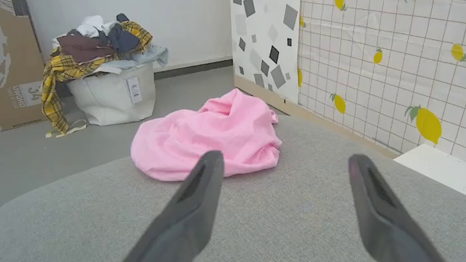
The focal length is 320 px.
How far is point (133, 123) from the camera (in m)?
1.449
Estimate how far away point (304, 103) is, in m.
1.345
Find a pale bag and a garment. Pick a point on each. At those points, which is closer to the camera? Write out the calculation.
Pale bag: pixel (115, 96), depth ≈ 134.8 cm
Garment: pixel (229, 127), depth ≈ 40.5 cm
Depths: 40.5 < 134.8
Closer: garment
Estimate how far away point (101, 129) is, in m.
1.406
